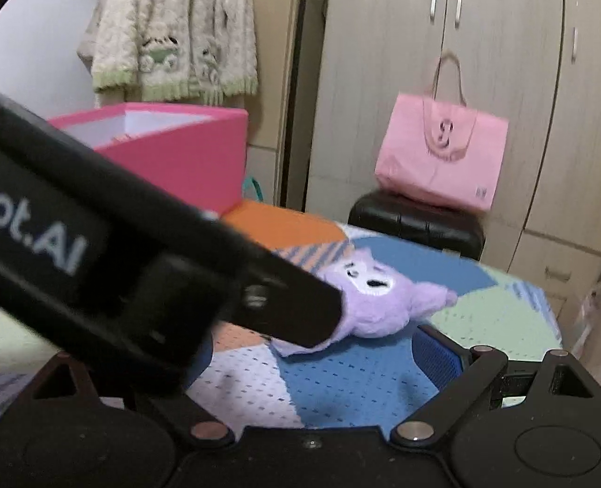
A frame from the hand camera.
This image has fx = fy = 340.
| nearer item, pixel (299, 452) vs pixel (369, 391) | pixel (299, 452) |
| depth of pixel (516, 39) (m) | 0.699 |
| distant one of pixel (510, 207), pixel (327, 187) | pixel (327, 187) |
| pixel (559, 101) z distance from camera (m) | 0.713 |
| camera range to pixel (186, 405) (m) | 0.063 |
